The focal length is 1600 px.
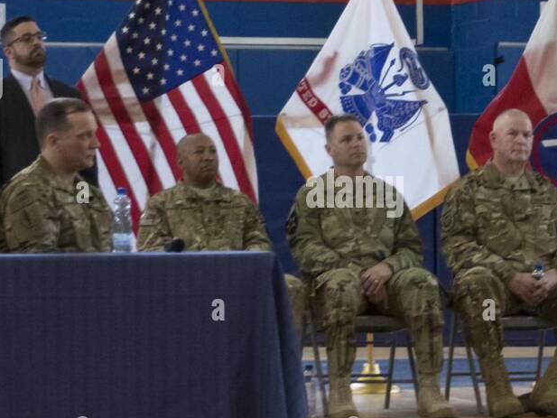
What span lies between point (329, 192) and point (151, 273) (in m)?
2.37

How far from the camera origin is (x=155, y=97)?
8442 millimetres

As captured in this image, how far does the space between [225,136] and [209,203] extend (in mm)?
1491

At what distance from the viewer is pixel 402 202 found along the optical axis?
23.7ft

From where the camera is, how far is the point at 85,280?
16.0 feet

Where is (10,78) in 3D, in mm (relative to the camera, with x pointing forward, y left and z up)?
(7466, 1239, 601)

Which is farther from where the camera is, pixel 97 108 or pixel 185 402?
pixel 97 108

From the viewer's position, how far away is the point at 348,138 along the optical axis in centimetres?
707

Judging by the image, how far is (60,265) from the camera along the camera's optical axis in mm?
4859

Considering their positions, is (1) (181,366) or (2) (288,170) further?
(2) (288,170)

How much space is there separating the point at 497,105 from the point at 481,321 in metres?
2.30

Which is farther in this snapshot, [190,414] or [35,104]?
[35,104]

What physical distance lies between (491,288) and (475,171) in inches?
24.8

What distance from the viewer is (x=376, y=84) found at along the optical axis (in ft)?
30.1

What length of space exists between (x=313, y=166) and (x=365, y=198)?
1693mm

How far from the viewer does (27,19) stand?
7206 millimetres

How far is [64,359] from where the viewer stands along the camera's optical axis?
484cm

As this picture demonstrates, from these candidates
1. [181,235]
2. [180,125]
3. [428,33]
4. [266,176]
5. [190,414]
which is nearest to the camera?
[190,414]

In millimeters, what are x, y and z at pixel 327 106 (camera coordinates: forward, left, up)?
(9024, -276, 576)

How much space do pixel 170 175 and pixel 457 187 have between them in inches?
70.0

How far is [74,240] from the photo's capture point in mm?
5551

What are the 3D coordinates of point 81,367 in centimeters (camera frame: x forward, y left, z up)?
(485, 59, -48)

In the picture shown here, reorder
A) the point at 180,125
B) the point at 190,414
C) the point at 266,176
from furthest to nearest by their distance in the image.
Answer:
the point at 266,176 > the point at 180,125 > the point at 190,414
